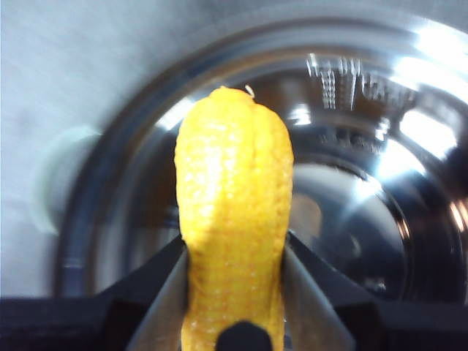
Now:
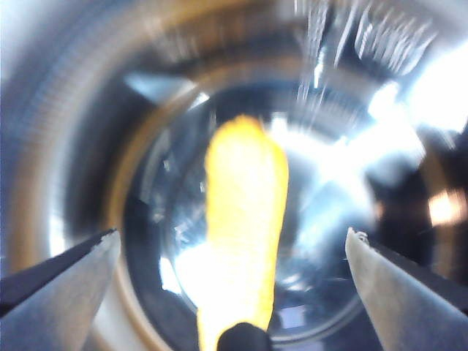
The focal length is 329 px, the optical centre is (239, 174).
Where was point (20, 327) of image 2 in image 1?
on the gripper
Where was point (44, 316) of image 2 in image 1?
on the gripper
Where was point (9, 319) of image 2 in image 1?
on the gripper
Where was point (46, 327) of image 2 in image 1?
on the gripper
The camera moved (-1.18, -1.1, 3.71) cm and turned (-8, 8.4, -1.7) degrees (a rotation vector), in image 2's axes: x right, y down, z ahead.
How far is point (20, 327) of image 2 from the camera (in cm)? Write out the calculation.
Match in image 1: it moves with the camera, so can't triangulate
Depth ≈ 5.2 cm
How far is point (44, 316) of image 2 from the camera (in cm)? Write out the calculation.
Match in image 1: it moves with the camera, so can't triangulate
Depth ≈ 5.4 cm
